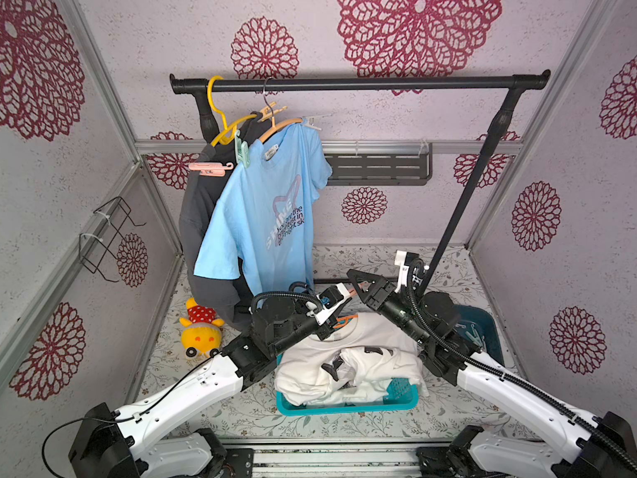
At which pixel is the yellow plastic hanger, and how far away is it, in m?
(229, 133), 0.620 m
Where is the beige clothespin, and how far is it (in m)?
(265, 112), 0.693 m
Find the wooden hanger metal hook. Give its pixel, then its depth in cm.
(275, 127), 58.7 cm
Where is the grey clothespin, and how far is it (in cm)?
(311, 122), 68.8 cm
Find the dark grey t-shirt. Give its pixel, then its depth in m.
(199, 195), 0.569 m
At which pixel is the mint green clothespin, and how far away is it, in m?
(241, 146), 0.498 m
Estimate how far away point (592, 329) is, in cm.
75.1
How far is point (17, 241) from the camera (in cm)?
58.7
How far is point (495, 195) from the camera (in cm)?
107.5
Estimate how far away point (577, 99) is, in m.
0.797
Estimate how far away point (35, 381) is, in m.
0.628
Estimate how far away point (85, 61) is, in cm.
75.3
